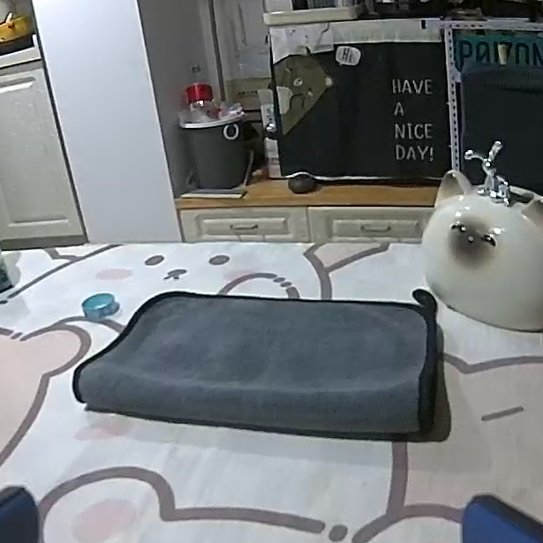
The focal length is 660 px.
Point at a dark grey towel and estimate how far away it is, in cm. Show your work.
Pixel: (240, 362)
Opposite edges: (79, 367), (437, 363)
Size in the image = sqrt((437 - 79)**2 + (367 - 363)**2) = 358 px
True size ~ 30.5 cm
Distance = focal length * true size / size in the image = 660 * 30.5 / 358 = 56.2 cm
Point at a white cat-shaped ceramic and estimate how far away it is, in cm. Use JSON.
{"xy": [505, 259], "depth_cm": 55.0}
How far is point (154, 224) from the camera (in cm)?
254.6
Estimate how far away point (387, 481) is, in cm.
44.8
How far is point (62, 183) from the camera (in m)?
2.576
